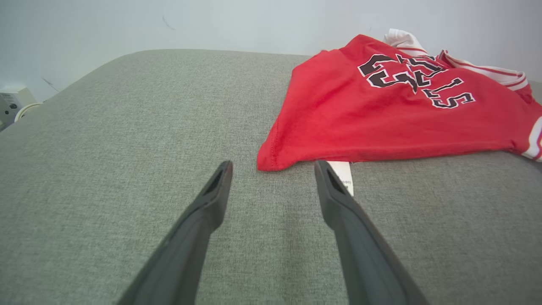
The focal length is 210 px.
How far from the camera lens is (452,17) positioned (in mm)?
493

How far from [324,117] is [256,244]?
14.3 centimetres

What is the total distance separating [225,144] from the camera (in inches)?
7.47

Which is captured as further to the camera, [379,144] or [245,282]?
[379,144]

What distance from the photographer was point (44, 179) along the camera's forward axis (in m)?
0.159

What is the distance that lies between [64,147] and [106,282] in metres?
0.141

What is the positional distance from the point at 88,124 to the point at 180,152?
115 mm

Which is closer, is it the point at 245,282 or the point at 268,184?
the point at 245,282

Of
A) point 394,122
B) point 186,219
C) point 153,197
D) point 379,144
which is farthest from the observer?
point 394,122

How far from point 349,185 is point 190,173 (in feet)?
0.429

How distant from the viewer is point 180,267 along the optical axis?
2.37 inches

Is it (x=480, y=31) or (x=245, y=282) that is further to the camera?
(x=480, y=31)

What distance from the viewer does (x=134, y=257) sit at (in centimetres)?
13.1

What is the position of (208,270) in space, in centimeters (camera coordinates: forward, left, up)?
(12.9, 3.9, -7.0)

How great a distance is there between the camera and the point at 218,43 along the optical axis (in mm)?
547

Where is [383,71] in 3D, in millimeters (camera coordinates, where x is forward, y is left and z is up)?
(272, -154, 123)

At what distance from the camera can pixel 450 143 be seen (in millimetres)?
196

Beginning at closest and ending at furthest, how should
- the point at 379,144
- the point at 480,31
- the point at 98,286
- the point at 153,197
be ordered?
the point at 98,286, the point at 153,197, the point at 379,144, the point at 480,31

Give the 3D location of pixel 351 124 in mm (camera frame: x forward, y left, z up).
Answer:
(211, -85, 39)

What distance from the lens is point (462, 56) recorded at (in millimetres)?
550

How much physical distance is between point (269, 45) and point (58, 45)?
1.974 feet

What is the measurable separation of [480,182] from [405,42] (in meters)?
0.287

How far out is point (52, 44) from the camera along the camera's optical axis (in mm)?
532
